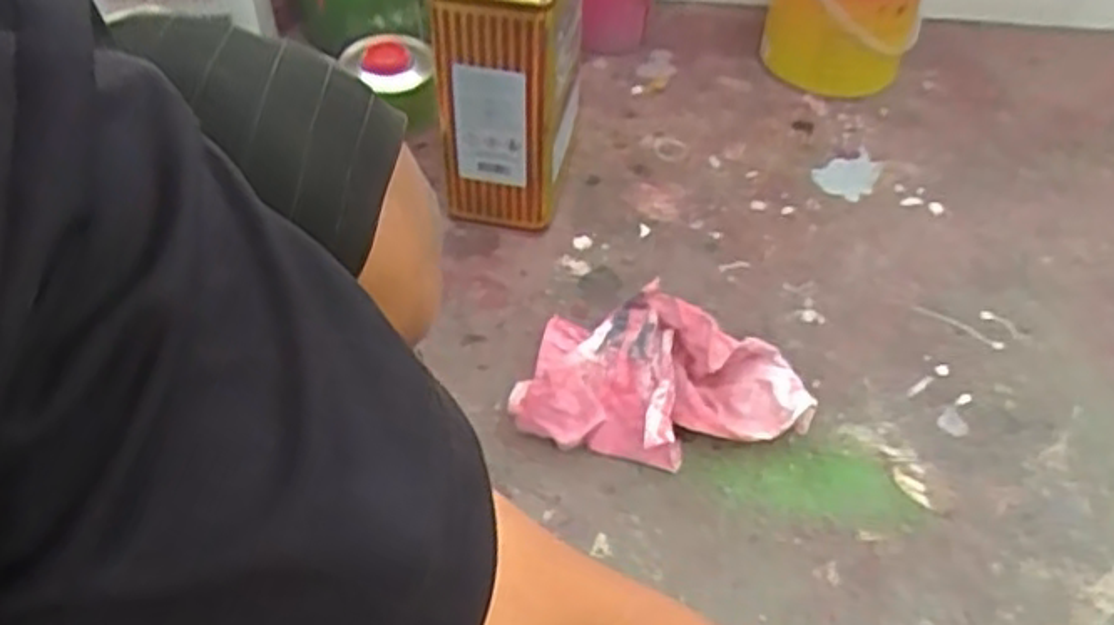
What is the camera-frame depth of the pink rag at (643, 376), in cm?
76.7
